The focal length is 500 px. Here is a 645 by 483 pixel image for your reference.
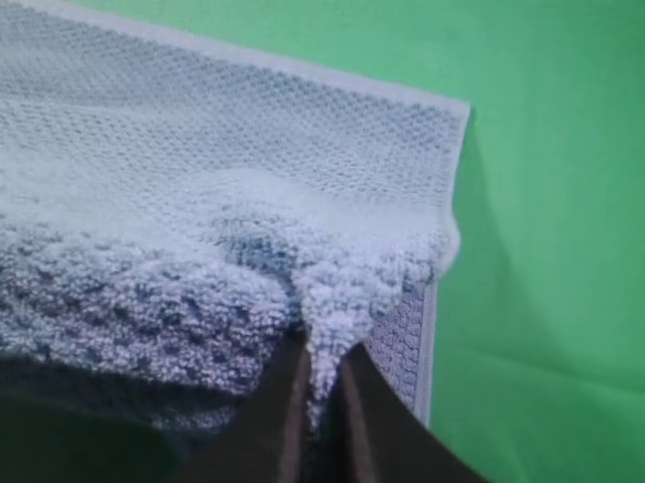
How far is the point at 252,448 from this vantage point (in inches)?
2.90

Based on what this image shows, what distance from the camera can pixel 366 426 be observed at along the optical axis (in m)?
0.083

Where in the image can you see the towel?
(201,172)

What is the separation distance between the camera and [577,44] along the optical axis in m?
0.383

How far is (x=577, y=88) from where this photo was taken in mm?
373

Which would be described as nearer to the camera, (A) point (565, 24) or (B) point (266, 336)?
(B) point (266, 336)

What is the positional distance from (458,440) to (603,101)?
0.866ft

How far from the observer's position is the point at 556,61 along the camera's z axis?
37.8 centimetres

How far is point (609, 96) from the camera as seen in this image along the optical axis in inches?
14.63

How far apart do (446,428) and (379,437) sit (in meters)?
0.248

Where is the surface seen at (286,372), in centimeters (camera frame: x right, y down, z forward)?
(-0.7, 2.8, 9.8)

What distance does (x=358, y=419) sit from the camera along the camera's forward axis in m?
0.084

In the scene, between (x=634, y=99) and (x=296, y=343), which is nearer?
(x=296, y=343)

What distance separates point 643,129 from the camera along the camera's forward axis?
36.5 cm

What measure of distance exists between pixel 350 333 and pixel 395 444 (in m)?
0.043

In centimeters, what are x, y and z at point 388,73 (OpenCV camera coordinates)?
(5.0, -11.7, 37.3)

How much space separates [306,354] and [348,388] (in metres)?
0.017
